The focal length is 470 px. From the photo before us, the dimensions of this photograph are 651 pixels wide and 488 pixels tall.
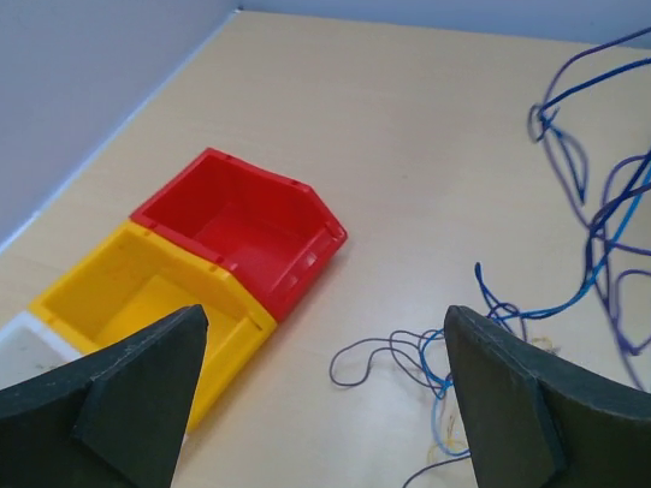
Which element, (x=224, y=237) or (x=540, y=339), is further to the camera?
(x=224, y=237)

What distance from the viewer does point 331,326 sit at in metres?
0.458

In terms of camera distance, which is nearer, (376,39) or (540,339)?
(540,339)

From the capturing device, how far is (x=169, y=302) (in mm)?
496

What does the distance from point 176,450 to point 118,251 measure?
0.383m

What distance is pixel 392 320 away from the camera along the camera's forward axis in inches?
17.84

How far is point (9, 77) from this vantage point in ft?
1.832

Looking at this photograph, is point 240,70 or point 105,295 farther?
point 240,70

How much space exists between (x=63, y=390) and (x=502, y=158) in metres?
0.573

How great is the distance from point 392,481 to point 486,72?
57.6 cm

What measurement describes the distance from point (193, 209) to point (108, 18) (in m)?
0.335

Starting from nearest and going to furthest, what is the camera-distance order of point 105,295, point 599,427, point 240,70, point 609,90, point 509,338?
point 599,427 < point 509,338 < point 105,295 < point 609,90 < point 240,70

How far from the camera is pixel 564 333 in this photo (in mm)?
421

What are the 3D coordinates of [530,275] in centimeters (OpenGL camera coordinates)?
(20.6, -3.2, -46.4)

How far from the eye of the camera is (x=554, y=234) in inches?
19.35

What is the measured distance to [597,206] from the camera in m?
0.508

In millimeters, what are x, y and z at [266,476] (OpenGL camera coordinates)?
(-48, -190, -377)

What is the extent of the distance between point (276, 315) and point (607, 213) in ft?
1.194

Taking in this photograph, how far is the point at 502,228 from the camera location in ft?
1.661

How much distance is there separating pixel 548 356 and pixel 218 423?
371 mm

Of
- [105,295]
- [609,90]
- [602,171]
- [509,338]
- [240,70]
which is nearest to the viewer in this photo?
[509,338]

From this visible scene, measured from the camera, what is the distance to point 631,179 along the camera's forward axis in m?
0.519

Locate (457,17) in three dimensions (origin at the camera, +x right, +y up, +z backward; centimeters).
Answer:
(21.7, 37.1, -77.4)
